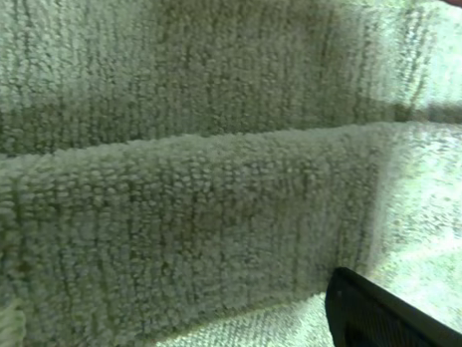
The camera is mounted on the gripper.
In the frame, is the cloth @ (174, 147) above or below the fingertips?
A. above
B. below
A.

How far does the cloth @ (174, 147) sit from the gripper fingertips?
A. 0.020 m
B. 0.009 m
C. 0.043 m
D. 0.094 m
C.

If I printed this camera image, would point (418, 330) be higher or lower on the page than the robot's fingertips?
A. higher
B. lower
B.

